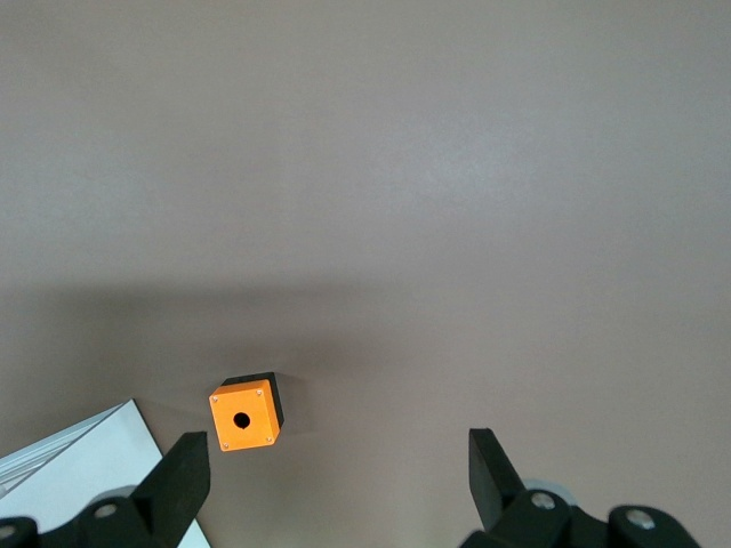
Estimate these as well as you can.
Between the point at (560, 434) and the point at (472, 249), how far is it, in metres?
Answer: roughly 0.291m
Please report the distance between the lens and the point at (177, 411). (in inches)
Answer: I'd say 24.9in.
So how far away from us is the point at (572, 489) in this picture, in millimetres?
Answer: Roughly 628mm from the viewpoint.
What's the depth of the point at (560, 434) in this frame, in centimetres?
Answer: The depth is 61.7cm.
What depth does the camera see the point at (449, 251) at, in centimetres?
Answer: 58.6cm or so.
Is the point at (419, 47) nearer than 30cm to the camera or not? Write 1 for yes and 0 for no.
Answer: 0
